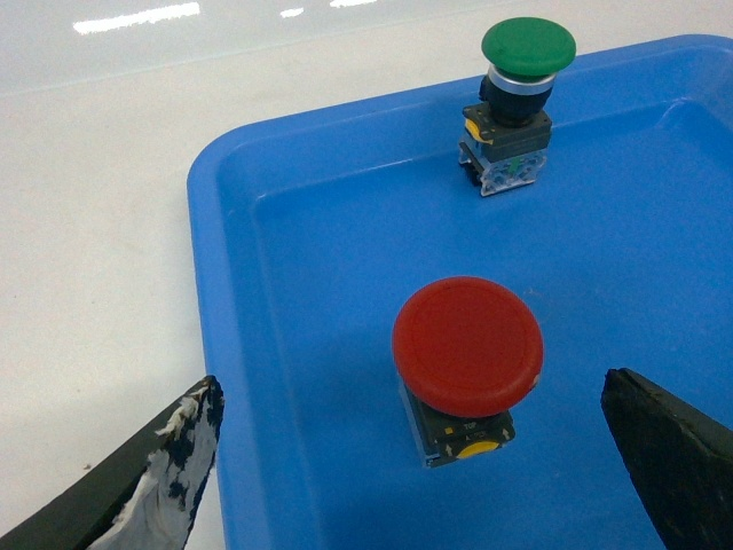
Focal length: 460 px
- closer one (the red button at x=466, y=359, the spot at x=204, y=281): the red button at x=466, y=359
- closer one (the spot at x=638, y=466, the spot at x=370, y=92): the spot at x=638, y=466
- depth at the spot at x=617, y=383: 10 centimetres
